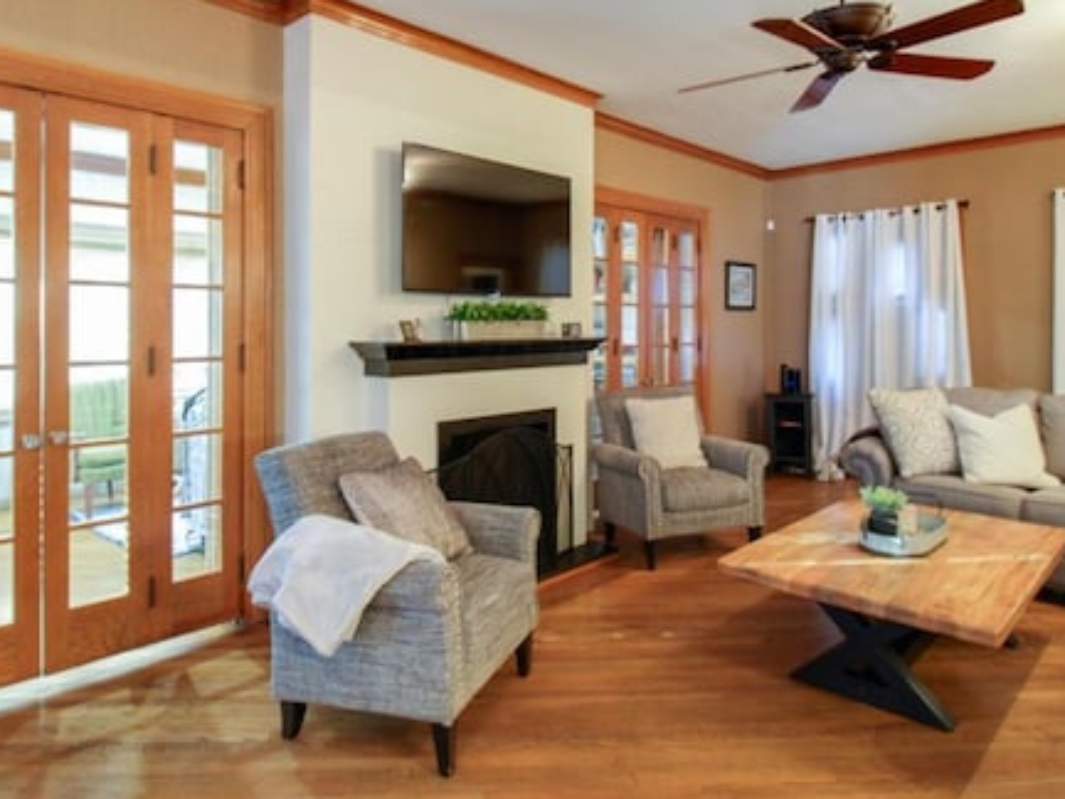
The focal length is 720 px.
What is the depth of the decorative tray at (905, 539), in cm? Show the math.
Edges: (859, 545), (948, 524)
True span ≈ 34.0 cm
Span in pixels = √((948 - 859)² + (545 - 524)²) = 91 px
Distance from the camera = focal length · true span / span in pixels = 720 · 34.0 / 91 = 269.0 cm
